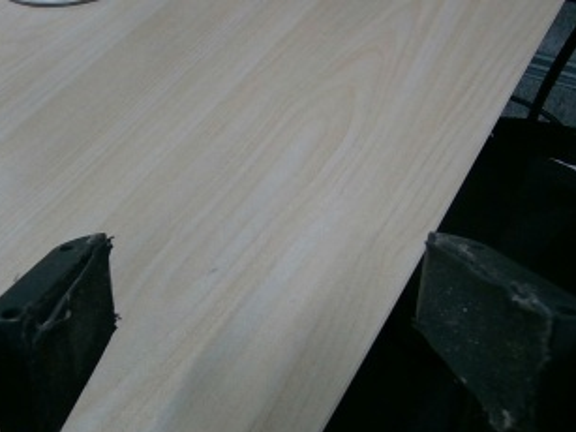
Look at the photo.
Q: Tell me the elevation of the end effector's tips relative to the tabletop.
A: The drop is 3.3 centimetres.
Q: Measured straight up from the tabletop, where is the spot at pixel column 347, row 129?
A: It's 0.0 centimetres up.
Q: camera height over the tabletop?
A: The camera is at 13.5 centimetres.
